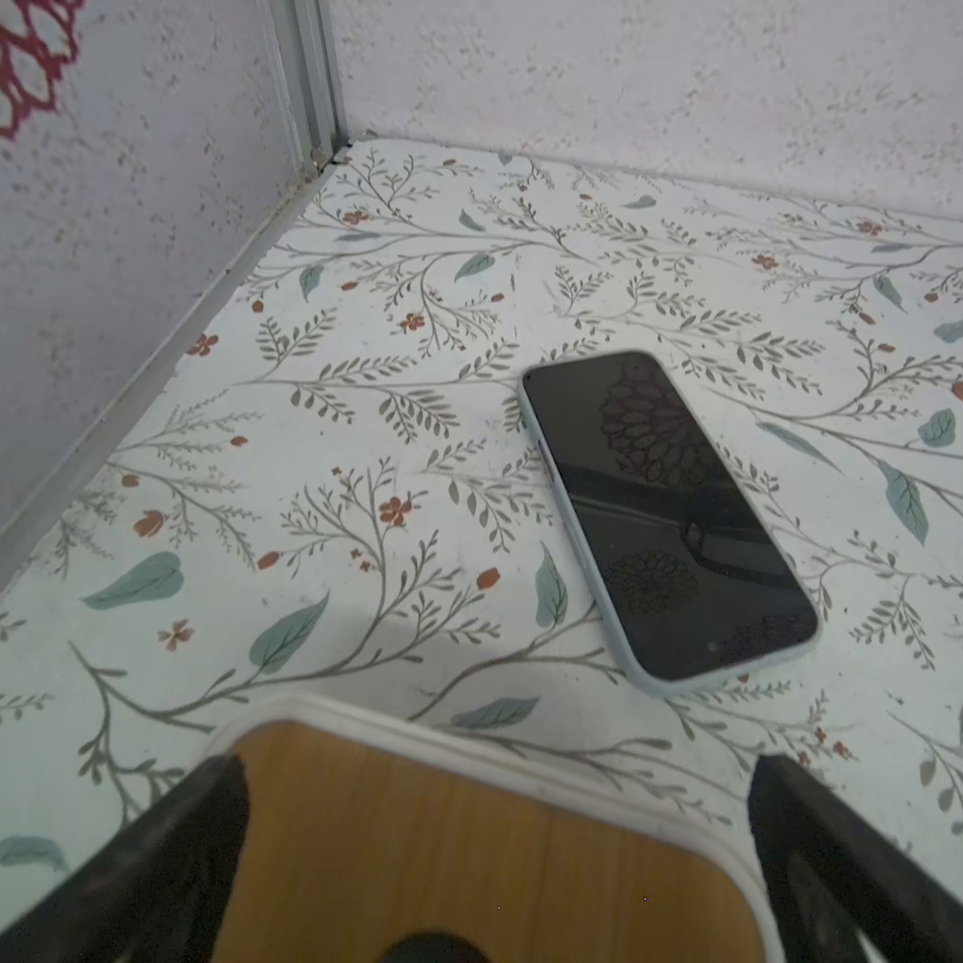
Measured left/right from the fingertips, the phone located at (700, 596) sits 6.7 cm right.
To be level with the phone, the gripper must still advance 8.7 cm.
